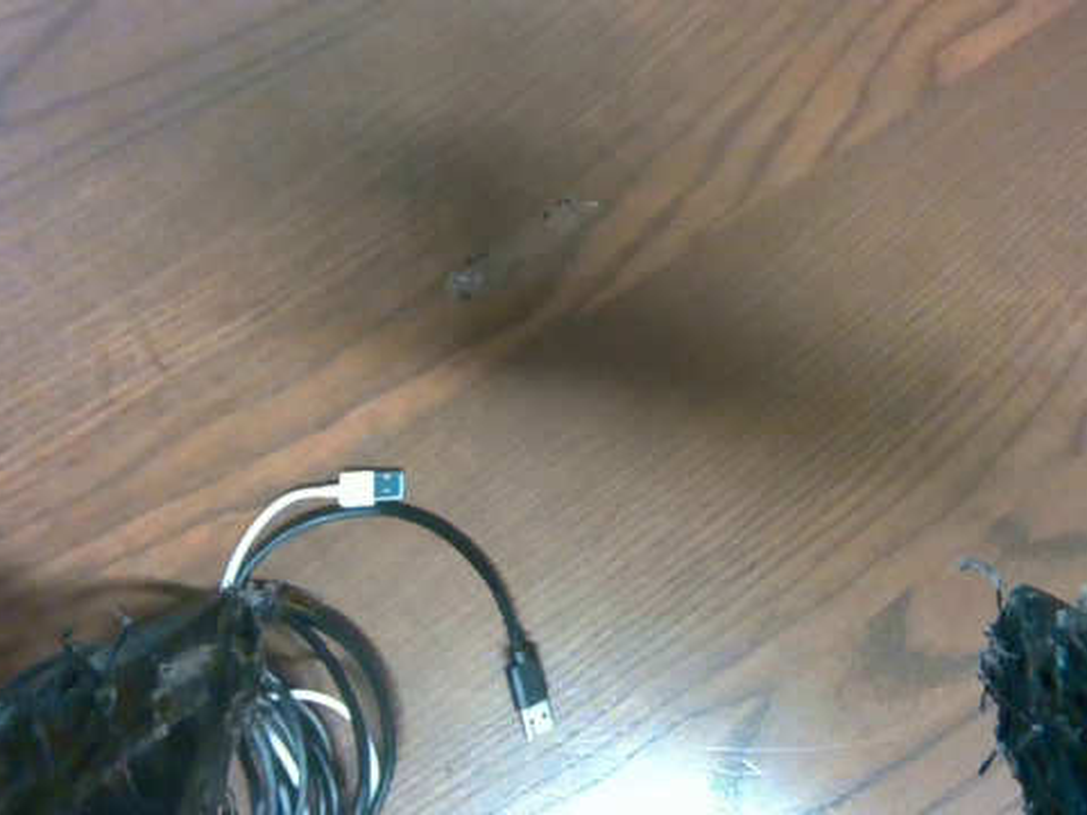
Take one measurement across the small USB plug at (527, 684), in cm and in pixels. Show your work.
Actual size ≈ 3.3 cm
Edges: (519, 653), (542, 733)
Size in pixels = √((542 − 519)² + (733 − 653)²) = 83 px
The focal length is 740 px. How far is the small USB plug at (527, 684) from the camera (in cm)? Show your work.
Depth = focal length × actual size / size in pixels = 740 × 3.3 / 83 = 29.4 cm
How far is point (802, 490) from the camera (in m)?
0.323
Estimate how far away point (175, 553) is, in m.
0.310
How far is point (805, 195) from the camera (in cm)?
35.5
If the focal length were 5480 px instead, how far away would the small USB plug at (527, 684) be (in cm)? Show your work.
Depth = focal length × actual size / size in pixels = 5480 × 3.3 / 83 = 217.9 cm
